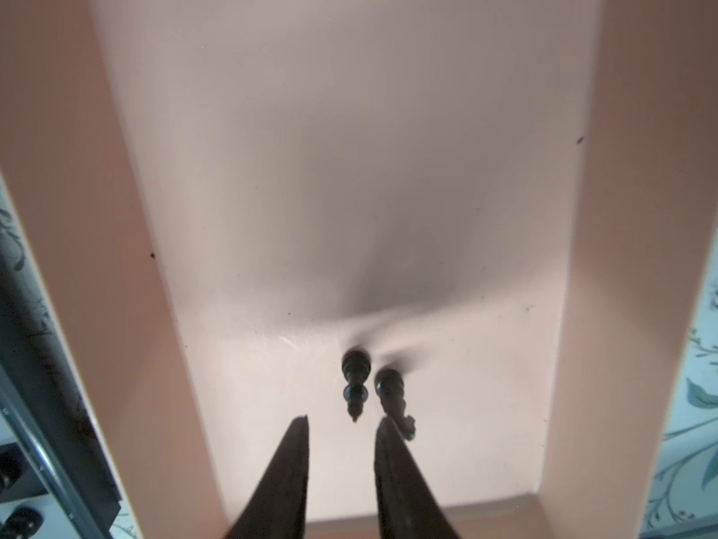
How far up or down in the gripper frame must the TCP shift to be aligned with the black chessman @ (4,470)?
(a) down by 3.6 cm
(b) up by 3.6 cm

a

Is the black chessman @ (4,470) left or right of the gripper, and by how much?
(a) left by 13.4 cm
(b) right by 13.4 cm

a

What advance is still needed to bring the fingertips level with the black chessman @ (4,470)?
(a) 10.7 cm
(b) 1.2 cm
(c) 2.5 cm
(d) 5.2 cm

b

